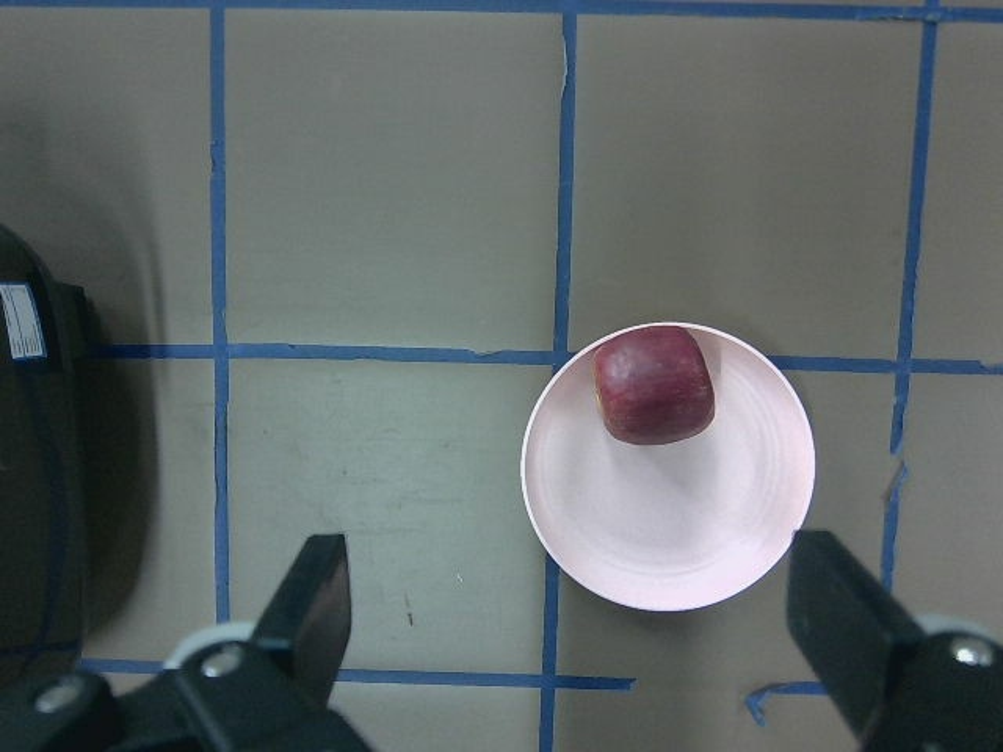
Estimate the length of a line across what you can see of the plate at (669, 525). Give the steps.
Real size ≈ 19.9 cm
Edges: (521, 466), (814, 466)
Size in the image = 814 - 521 = 293 px
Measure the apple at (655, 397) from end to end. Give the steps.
Real size ≈ 7.4 cm
Edges: (642, 328), (665, 443)
Size in the image = √((665 - 642)² + (443 - 328)²) = 117 px
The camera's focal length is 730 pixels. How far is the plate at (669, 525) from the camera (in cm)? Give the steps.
Depth = focal length × real size / size in the image = 730 × 19.9 / 293 = 49.6 cm
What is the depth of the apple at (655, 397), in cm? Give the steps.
Depth = focal length × real size / size in the image = 730 × 7.4 / 117 = 46.2 cm
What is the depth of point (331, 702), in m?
0.543
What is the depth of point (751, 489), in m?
0.515
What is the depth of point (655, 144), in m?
0.503
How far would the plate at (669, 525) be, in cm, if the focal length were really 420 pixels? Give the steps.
Depth = focal length × real size / size in the image = 420 × 19.9 / 293 = 28.5 cm
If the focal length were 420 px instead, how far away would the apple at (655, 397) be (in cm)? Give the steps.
Depth = focal length × real size / size in the image = 420 × 7.4 / 117 = 26.6 cm
